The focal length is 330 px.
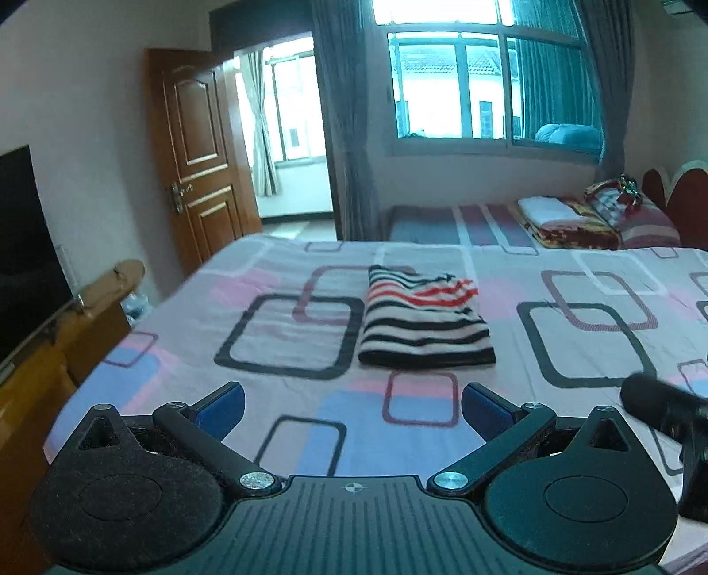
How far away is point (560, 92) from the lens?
249.9 cm

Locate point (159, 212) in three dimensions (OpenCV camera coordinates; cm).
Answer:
(-119.3, -58.0, 173.2)

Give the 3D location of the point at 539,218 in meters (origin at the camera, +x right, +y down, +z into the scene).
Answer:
(0.999, -0.474, 1.542)

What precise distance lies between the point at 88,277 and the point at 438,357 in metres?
1.69

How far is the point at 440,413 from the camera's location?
438mm

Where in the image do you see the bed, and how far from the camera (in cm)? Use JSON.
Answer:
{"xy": [283, 389], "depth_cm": 50.2}

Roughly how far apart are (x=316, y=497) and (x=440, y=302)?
1.899 ft

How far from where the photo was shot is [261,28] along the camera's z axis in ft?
5.47

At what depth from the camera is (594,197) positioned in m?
1.66

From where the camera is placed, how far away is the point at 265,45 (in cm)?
182.3

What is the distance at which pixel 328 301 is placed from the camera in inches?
28.27

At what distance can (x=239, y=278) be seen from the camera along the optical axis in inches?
31.88

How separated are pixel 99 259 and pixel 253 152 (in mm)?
2679

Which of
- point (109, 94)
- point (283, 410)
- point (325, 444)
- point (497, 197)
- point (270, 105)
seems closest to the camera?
point (325, 444)

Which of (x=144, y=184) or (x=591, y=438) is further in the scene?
(x=144, y=184)

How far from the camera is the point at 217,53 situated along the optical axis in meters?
1.81

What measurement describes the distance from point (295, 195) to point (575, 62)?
3.62m

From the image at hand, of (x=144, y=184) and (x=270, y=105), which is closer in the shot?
(x=144, y=184)
